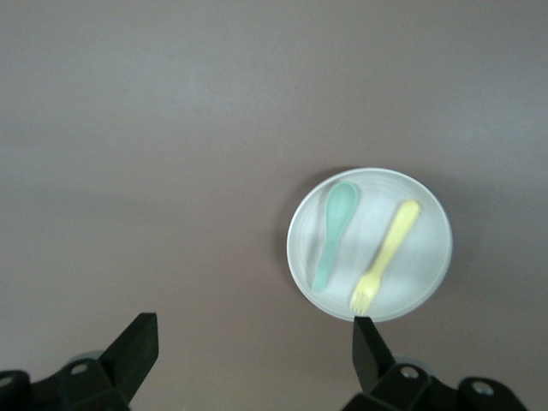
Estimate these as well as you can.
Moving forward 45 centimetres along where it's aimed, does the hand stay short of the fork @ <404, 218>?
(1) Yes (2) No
(2)
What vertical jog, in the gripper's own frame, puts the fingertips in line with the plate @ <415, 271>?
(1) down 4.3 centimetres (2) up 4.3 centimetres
(1)
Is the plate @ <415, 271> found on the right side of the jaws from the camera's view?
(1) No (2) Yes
(2)
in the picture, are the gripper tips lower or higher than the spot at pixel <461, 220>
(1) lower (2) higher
(1)
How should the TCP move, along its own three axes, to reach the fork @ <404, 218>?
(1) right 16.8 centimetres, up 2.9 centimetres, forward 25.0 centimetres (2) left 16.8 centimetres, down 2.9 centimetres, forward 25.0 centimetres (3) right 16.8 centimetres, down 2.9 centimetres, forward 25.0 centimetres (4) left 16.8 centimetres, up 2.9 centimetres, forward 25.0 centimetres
(1)
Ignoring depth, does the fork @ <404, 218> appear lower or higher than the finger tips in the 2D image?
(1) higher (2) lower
(1)
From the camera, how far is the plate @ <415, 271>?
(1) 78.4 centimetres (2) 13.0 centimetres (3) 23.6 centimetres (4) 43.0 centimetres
(4)
